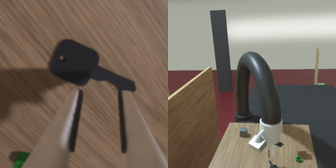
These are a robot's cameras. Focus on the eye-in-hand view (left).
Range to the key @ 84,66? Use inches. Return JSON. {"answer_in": 4.8}
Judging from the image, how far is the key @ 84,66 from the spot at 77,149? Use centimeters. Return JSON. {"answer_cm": 7.1}
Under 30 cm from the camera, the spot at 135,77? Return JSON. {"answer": true}
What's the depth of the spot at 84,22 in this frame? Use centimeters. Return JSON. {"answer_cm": 11.3}
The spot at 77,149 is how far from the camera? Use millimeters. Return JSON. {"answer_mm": 162}
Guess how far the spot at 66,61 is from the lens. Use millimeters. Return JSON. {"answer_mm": 122}
